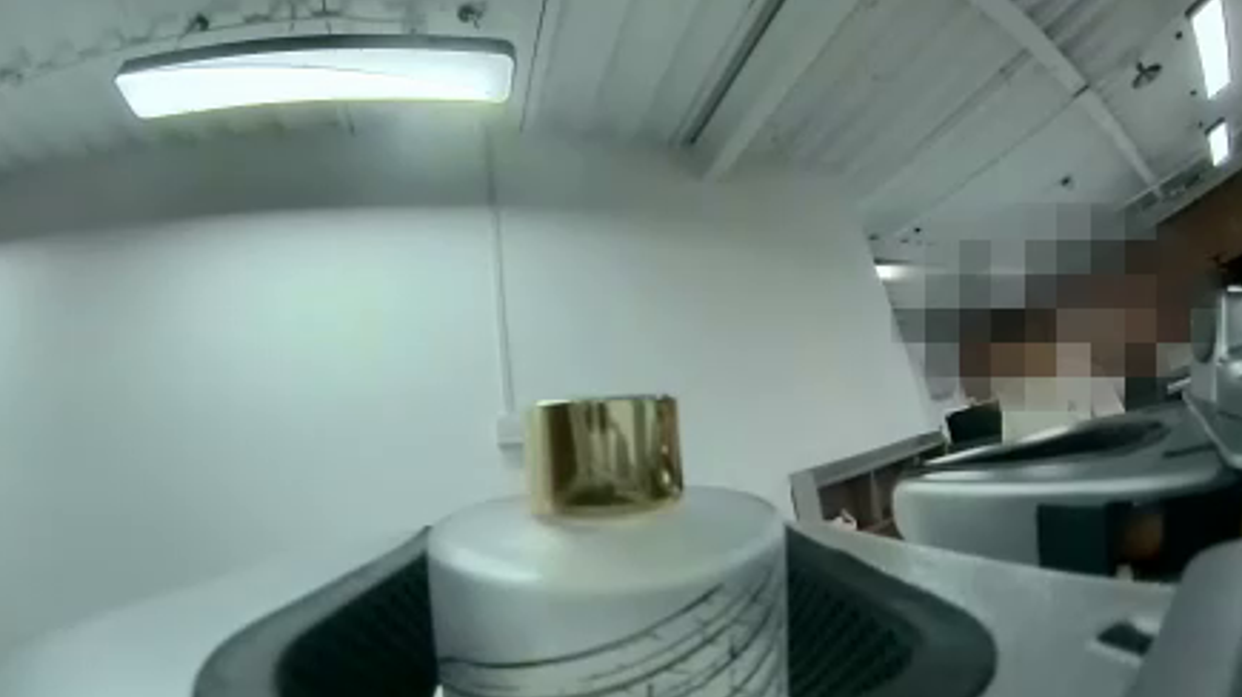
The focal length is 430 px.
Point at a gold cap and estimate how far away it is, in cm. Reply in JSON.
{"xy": [601, 455], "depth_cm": 9.2}
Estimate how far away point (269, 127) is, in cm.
129.9
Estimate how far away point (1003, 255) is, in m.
3.701
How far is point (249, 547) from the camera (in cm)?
91.9
